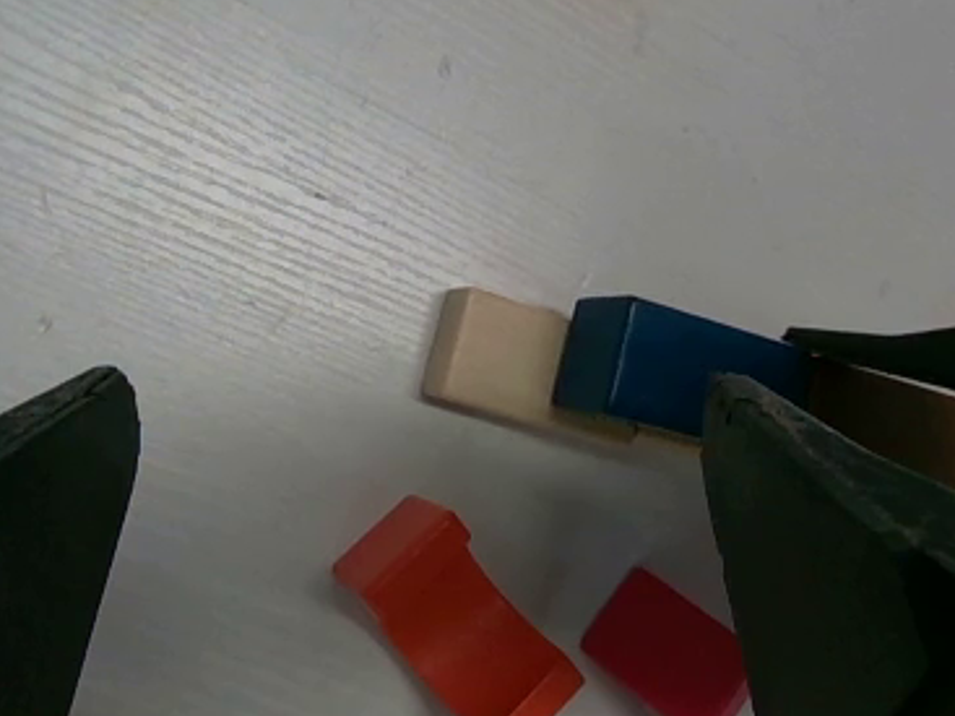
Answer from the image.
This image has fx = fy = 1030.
Input: To avoid the pale tan block at [498, 347], does the gripper go right or left?
Output: left
Input: For reaching the pale tan block at [498, 347], does the red block at [654, 641] go up or down in the picture?
Output: up
Input: Need to move the gripper away from the red block at [654, 641] — which way sideways should it go?
Output: left
